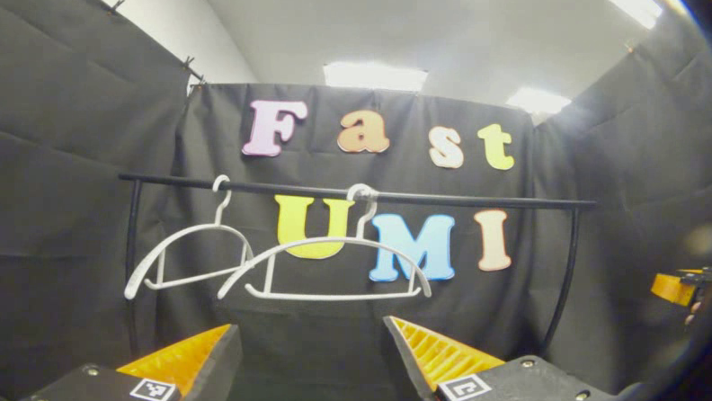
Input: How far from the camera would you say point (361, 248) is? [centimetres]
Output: 120.1 centimetres
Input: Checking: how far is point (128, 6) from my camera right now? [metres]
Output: 0.876 metres
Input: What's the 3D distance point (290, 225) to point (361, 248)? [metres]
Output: 0.331 metres
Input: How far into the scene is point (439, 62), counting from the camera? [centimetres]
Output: 303.2 centimetres
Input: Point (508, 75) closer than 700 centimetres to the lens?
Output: yes
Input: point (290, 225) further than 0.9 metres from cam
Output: yes
